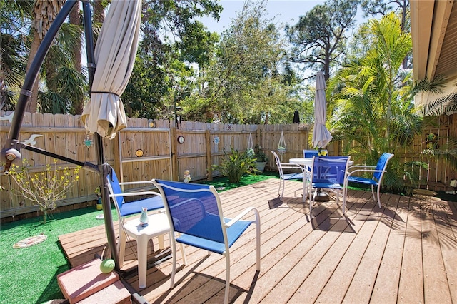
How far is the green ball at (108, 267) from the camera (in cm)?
178.1
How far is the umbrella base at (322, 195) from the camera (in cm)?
437.9
